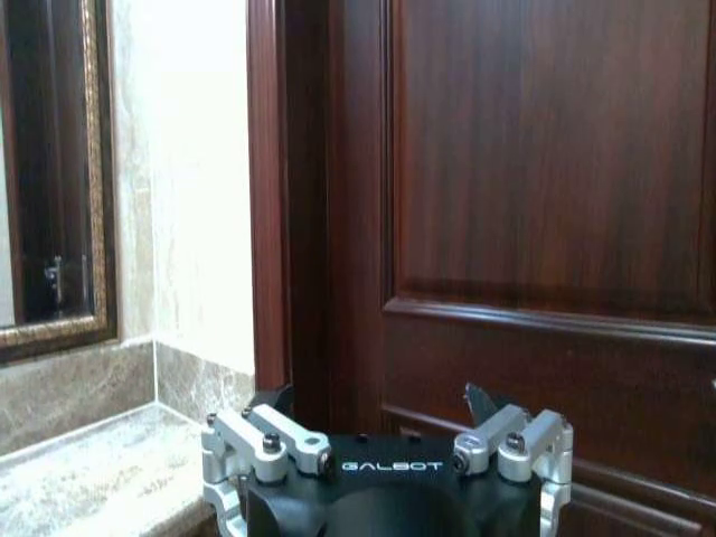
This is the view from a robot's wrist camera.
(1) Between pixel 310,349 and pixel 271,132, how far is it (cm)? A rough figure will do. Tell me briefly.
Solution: Looks like 28 cm.
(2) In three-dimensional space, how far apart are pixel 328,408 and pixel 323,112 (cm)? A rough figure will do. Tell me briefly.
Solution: Around 40 cm, point to point.
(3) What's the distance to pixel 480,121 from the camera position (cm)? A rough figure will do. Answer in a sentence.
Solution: It's about 50 cm away.
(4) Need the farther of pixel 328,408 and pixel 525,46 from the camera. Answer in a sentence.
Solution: I'd go with pixel 328,408.
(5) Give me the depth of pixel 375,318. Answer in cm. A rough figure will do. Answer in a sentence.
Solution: The camera is 62 cm from pixel 375,318.
